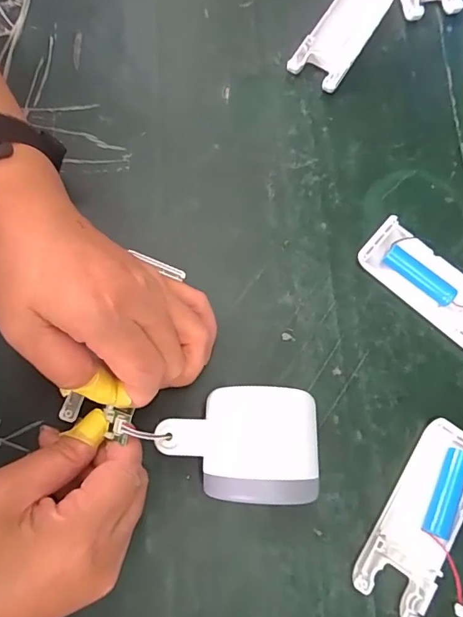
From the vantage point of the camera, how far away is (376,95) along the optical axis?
1.146ft

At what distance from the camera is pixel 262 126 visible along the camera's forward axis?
0.337 m

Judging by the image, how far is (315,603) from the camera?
26.6 centimetres

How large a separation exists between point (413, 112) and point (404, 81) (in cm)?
2.6

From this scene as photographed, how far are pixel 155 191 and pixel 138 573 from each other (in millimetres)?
234

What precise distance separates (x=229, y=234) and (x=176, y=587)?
0.213 meters

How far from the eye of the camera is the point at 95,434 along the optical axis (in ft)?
0.793

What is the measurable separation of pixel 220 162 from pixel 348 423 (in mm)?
194

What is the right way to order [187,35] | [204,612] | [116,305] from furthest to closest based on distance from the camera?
1. [187,35]
2. [204,612]
3. [116,305]

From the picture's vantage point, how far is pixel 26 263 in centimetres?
20.9

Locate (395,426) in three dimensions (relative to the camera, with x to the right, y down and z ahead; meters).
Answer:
(0.099, 0.072, 0.296)

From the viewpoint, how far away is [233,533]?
0.271m

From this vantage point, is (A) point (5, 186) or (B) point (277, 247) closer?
(A) point (5, 186)

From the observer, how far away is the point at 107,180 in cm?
31.5

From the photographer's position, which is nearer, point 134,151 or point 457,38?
point 134,151

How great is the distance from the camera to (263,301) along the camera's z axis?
0.308m

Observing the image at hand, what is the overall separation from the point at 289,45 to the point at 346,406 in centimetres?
26.3

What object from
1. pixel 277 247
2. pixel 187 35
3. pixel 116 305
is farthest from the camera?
pixel 187 35

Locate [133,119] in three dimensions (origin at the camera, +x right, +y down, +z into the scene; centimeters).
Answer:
(-7.1, -13.6, 32.6)

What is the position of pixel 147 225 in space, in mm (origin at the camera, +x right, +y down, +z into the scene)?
(-58, -57, 315)

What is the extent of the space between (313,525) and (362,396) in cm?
8.1

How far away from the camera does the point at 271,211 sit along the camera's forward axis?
0.323m

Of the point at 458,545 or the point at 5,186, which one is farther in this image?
the point at 458,545
